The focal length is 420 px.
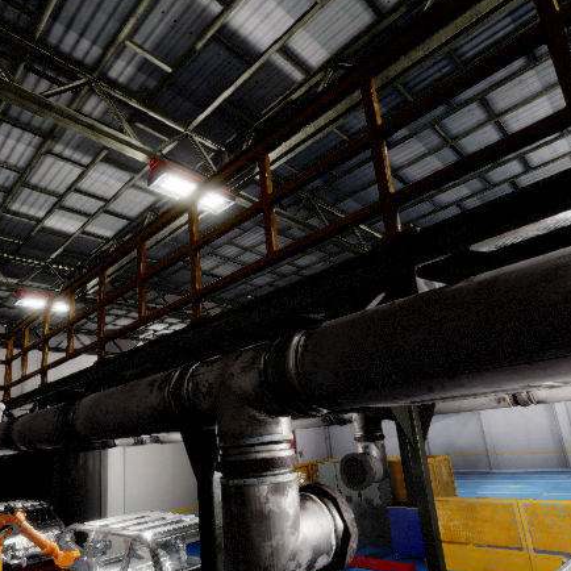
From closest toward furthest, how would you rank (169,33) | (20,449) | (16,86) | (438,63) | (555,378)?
(555,378) → (20,449) → (16,86) → (169,33) → (438,63)

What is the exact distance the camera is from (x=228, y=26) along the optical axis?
22.4 feet

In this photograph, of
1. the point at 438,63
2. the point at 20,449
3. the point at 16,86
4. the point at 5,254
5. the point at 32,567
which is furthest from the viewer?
the point at 5,254

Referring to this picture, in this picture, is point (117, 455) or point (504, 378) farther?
point (117, 455)

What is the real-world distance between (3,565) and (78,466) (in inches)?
143

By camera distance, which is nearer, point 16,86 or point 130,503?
point 16,86

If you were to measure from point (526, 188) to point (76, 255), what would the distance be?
43.5 feet

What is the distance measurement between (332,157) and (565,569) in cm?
397

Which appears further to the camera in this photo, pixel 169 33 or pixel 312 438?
pixel 312 438

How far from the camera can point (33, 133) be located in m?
8.16

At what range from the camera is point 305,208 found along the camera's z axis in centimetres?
1193

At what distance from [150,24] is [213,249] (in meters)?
7.54

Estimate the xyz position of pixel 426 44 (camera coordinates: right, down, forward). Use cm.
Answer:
(193, -328, 633)

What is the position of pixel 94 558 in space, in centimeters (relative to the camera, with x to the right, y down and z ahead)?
(-322, 459, 646)

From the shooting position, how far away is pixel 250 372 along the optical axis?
2.46 meters

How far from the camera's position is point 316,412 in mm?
2368

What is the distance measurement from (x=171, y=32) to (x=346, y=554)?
7.27 m

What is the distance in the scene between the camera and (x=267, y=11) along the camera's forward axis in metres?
6.68

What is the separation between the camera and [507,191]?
1249 centimetres

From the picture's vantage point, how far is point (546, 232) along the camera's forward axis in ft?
9.13

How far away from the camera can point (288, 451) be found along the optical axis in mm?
2521

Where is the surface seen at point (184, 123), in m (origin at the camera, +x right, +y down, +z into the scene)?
(-1.99, -3.10, 8.50)

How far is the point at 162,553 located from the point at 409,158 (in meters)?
10.3
